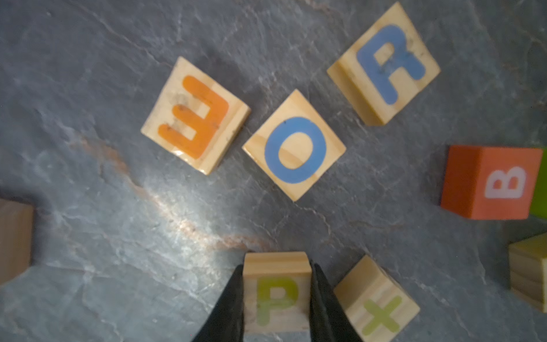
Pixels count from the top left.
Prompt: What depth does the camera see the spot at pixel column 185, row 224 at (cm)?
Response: 9.0 cm.

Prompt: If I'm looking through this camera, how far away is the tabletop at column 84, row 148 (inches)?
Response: 3.2 in.

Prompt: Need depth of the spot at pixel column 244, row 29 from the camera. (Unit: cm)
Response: 7.8 cm.

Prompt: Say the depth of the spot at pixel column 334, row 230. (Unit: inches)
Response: 3.7 in.

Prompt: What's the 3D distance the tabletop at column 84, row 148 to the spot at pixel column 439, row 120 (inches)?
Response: 6.1 in.

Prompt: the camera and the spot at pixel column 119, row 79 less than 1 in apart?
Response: No.

